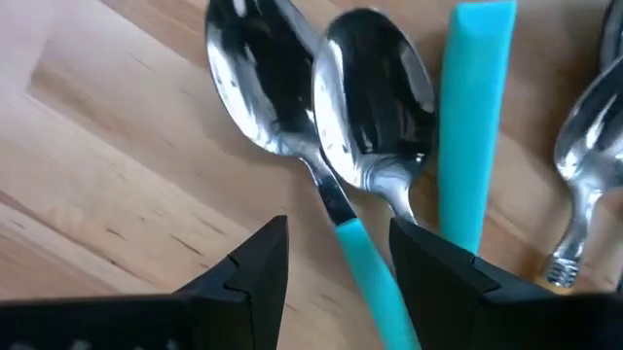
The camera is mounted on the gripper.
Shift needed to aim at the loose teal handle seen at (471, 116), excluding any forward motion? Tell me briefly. 0.036 meters to the right and 0.039 meters up, roughly.
